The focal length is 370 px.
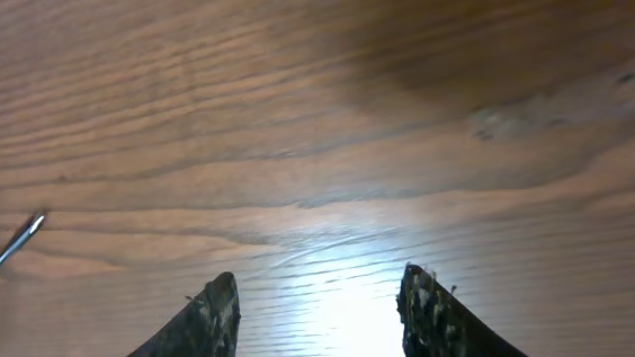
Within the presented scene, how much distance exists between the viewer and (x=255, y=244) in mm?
194

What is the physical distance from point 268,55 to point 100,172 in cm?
12.1

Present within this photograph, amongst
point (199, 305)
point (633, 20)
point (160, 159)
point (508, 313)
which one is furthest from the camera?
point (160, 159)

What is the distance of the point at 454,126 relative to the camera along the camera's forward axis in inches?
6.38

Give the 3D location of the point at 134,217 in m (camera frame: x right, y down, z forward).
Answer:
(-0.106, 0.023, 0.208)

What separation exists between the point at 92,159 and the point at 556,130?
23.7cm

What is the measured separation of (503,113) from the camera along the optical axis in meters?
0.157

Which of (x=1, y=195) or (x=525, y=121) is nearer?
(x=525, y=121)

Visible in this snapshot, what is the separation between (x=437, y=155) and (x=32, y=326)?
0.924 ft

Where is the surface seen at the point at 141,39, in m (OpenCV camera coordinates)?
(-0.092, -0.073, 0.188)

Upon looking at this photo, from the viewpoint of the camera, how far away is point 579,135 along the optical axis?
15.2 centimetres

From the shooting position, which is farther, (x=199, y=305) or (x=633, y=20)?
(x=633, y=20)

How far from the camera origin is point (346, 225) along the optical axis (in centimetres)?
18.1

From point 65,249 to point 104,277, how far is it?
1.22 inches

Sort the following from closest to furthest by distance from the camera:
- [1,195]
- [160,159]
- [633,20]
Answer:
1. [633,20]
2. [160,159]
3. [1,195]

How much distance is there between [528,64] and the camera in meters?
0.151

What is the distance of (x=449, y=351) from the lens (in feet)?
0.206

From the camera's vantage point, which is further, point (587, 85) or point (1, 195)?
point (1, 195)

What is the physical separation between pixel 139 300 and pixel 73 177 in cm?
8.3

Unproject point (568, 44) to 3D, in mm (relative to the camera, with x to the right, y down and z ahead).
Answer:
(101, -54, 147)

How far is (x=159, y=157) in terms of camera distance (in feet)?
0.649

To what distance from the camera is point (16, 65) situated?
0.208 m

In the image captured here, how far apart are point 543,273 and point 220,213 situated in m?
0.158
